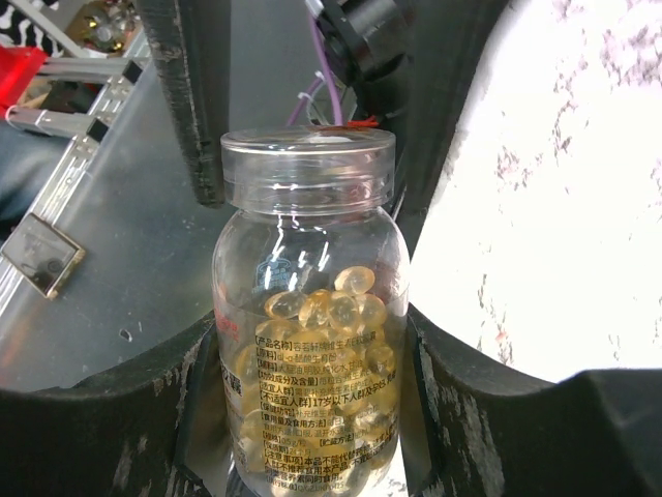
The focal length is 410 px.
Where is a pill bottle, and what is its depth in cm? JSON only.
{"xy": [311, 268], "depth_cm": 8.5}
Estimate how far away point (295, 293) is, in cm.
8.6
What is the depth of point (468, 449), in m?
0.060
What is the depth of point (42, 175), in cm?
73.8
